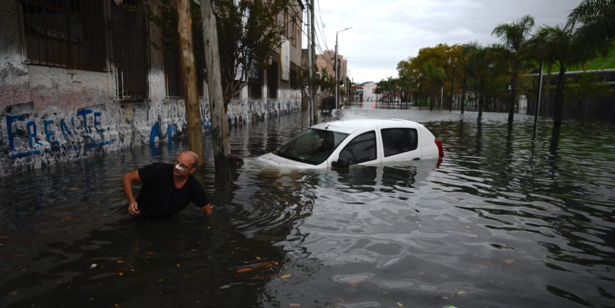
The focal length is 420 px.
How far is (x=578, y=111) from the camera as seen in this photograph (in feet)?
150

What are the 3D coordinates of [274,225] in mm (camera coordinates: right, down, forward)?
(-411, 878, 5211)

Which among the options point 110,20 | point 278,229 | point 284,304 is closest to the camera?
point 284,304

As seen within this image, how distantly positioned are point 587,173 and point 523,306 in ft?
24.5

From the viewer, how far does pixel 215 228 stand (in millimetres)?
5059

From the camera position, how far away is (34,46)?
32.5ft

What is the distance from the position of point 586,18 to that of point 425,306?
22918 mm

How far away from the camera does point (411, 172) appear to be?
8.30m

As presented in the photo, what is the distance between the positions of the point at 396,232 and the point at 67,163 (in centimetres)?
782

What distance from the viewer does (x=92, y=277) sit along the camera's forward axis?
12.1ft

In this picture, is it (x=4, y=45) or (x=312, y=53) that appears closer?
(x=4, y=45)

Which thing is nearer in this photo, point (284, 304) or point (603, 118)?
point (284, 304)

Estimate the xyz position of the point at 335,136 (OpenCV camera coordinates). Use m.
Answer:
(0.52, -0.32, 7.89)

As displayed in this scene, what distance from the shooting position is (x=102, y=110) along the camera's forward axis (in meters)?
11.0

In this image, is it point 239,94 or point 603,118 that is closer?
point 239,94

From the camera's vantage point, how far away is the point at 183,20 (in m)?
8.16

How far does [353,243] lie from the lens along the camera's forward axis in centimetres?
465

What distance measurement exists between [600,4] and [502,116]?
20.7m

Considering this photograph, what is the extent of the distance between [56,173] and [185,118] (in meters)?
7.90

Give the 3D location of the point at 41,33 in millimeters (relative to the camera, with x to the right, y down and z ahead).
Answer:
(-5950, -2693, 9477)

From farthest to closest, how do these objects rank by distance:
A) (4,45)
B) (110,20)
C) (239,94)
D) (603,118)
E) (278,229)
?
(603,118), (239,94), (110,20), (4,45), (278,229)

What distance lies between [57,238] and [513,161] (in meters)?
10.0

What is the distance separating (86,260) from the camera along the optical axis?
4.06 meters
